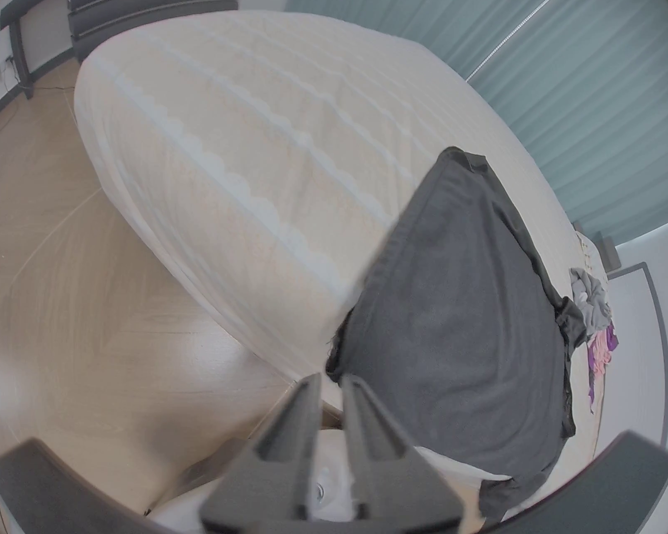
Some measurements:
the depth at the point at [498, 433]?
approx. 6.4 inches
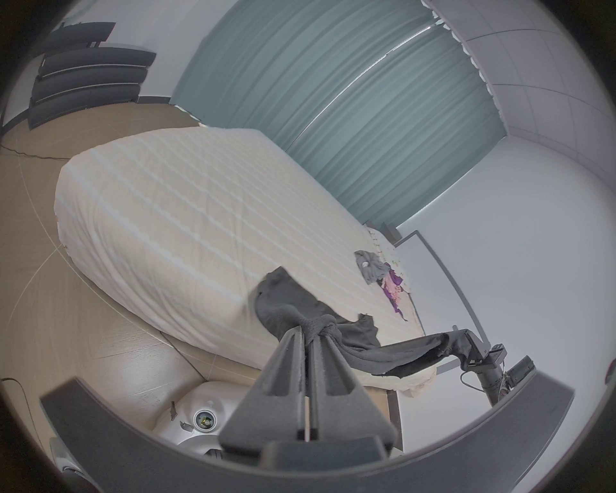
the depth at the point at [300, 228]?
approx. 27.6 inches
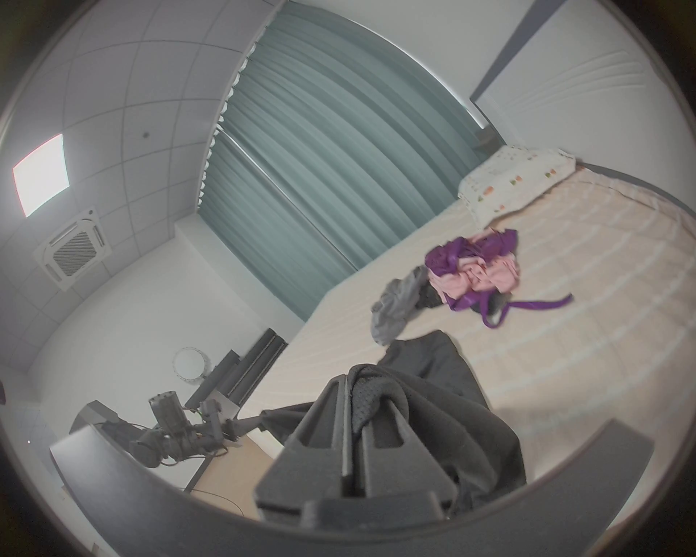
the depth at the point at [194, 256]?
approx. 100.1 inches
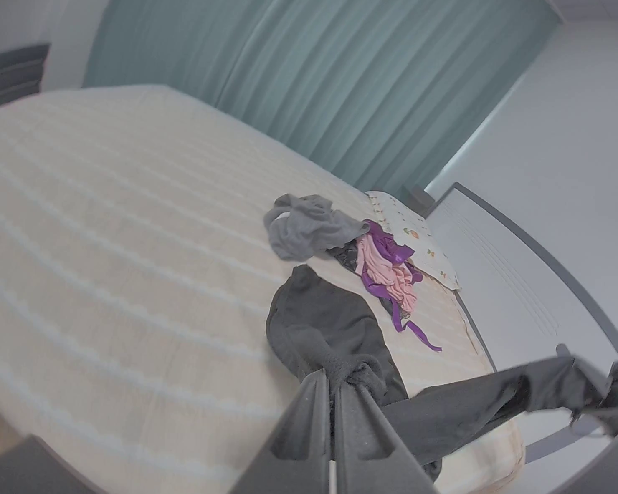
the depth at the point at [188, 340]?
approx. 9.5 inches
